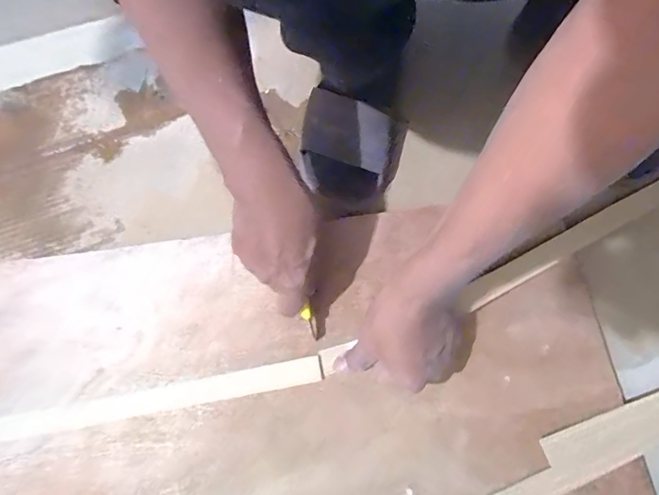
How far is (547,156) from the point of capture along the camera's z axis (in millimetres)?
232

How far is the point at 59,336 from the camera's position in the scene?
434 mm

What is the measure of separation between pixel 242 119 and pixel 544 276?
328 mm

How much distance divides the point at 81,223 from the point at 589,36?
0.504 meters

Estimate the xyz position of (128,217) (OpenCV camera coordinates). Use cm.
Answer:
(-23.0, -3.5, 49.4)

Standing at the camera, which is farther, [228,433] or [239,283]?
[239,283]

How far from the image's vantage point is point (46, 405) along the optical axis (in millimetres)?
416

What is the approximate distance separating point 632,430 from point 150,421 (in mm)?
442

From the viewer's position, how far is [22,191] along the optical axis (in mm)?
511

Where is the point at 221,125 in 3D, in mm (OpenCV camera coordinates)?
(-78, -89, 312)

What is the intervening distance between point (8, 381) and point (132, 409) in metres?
0.131

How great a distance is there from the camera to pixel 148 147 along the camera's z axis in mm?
520

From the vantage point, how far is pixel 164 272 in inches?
17.75

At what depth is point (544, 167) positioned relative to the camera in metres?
0.235

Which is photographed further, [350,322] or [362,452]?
[350,322]

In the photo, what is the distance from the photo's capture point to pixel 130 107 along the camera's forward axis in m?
0.535

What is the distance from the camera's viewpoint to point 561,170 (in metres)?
0.231

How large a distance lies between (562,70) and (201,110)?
0.770 feet

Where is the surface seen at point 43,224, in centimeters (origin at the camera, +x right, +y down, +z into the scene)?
(-32.5, -2.6, 49.2)

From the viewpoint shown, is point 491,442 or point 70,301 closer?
point 491,442

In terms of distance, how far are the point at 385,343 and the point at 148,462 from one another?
0.249 meters
